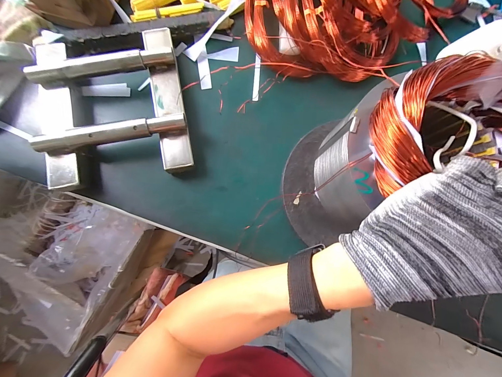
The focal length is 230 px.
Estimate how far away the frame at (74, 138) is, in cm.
30.3
